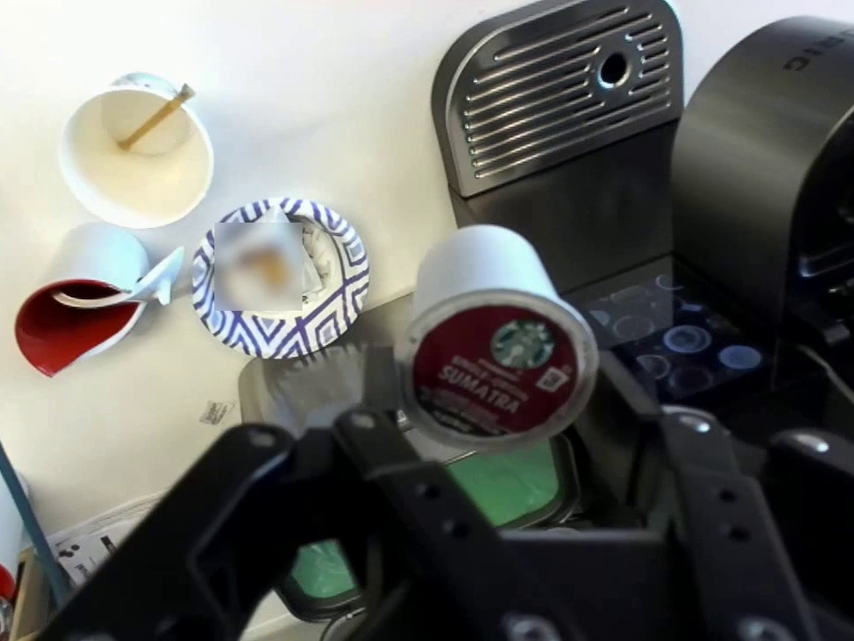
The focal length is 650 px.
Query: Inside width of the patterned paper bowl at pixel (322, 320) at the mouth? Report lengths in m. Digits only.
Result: 0.137
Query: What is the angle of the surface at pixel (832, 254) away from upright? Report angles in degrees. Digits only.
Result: 84
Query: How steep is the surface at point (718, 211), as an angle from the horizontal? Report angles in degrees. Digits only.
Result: 88
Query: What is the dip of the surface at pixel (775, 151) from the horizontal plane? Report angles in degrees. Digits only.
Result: 88
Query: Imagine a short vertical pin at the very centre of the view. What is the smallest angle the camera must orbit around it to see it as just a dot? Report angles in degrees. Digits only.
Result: 37
